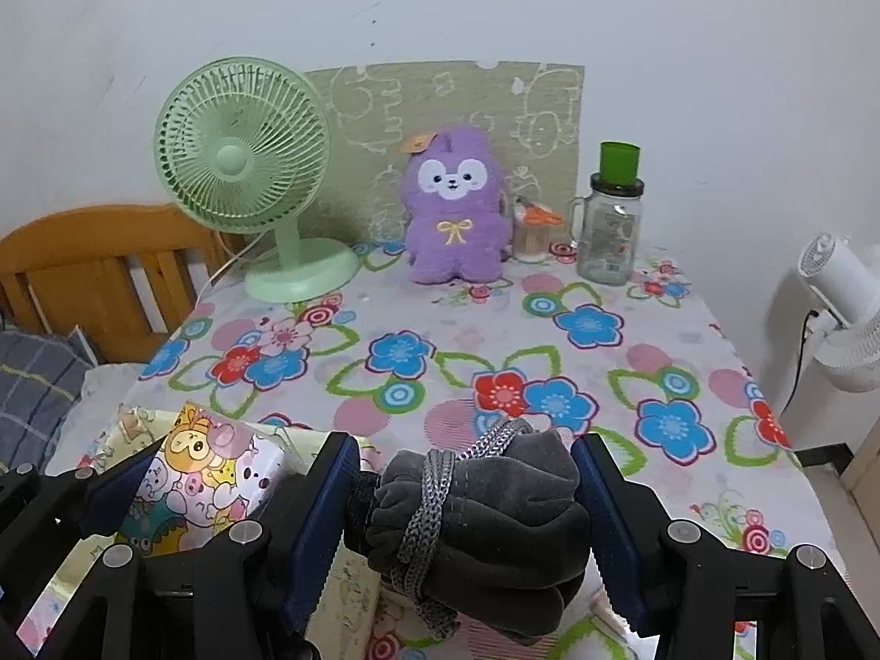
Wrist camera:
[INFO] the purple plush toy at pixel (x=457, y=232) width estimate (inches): 5
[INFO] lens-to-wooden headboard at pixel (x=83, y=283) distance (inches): 29
